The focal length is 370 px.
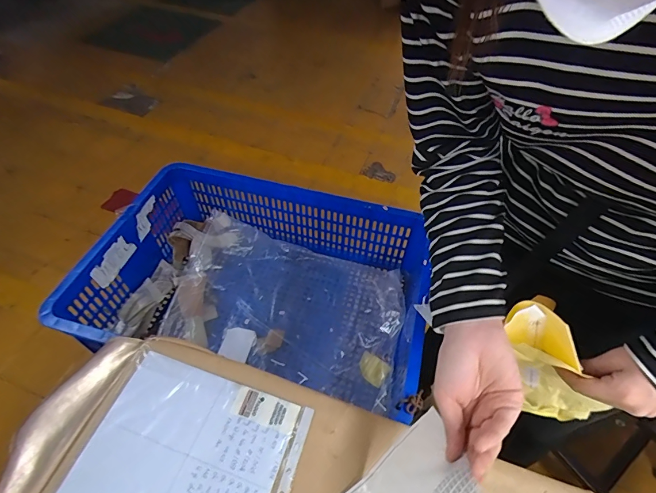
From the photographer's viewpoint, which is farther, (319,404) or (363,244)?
(363,244)

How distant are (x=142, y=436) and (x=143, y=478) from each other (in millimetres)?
42

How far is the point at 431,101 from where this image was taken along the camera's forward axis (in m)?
0.363

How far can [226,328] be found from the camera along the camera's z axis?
29.93 inches

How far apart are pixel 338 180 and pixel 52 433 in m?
1.529

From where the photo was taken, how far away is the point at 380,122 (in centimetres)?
205.5

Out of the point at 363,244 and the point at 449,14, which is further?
the point at 363,244

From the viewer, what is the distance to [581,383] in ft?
1.237

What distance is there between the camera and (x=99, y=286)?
0.683 meters

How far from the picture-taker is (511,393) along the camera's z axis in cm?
32.4

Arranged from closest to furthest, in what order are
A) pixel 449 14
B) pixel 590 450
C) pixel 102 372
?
1. pixel 449 14
2. pixel 102 372
3. pixel 590 450

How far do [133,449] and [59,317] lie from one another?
0.312 m

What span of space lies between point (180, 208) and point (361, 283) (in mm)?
469

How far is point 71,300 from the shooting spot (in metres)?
0.627

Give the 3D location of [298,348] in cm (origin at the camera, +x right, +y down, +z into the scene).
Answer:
(-5.9, 20.5, 73.5)

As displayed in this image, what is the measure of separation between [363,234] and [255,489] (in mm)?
530

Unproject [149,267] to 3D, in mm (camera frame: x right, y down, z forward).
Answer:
(-400, 47, 817)

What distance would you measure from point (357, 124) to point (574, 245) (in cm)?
180.3

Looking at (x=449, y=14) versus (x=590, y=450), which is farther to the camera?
(x=590, y=450)

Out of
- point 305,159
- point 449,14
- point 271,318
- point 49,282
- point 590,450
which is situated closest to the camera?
point 449,14

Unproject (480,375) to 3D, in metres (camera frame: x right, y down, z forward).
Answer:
(0.142, 0.120, 0.340)

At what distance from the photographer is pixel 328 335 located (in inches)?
29.70

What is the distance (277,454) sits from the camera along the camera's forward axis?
40.7cm
